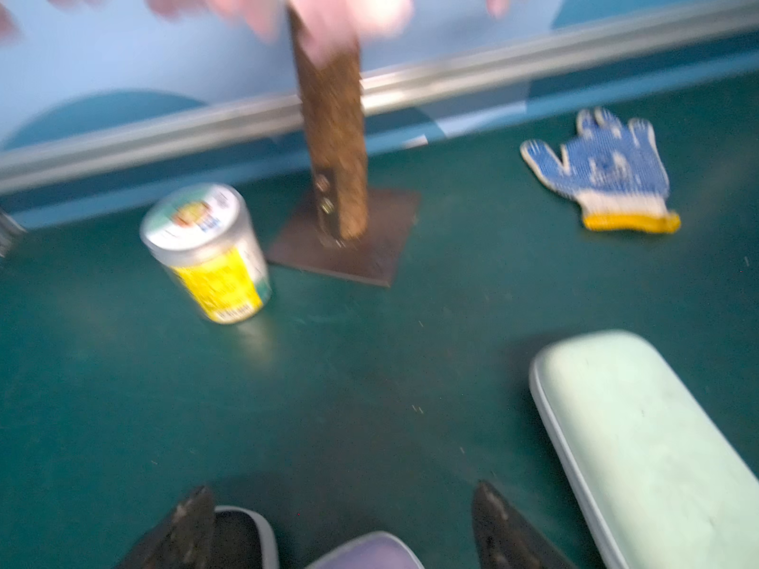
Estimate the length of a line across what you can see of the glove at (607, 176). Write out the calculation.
True span ≈ 10.7 cm
Edges: (556, 193), (661, 160)
Span in pixels = √((661 − 556)² + (193 − 160)²) = 110 px
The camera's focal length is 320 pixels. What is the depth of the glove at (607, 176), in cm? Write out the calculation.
Distance from the camera = focal length × true span / span in pixels = 320 × 10.7 / 110 = 31.1 cm
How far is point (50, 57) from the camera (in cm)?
32.0
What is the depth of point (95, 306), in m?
0.323
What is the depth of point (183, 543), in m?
0.075
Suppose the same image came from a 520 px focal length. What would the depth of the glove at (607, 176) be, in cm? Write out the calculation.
Distance from the camera = focal length × true span / span in pixels = 520 × 10.7 / 110 = 50.6 cm
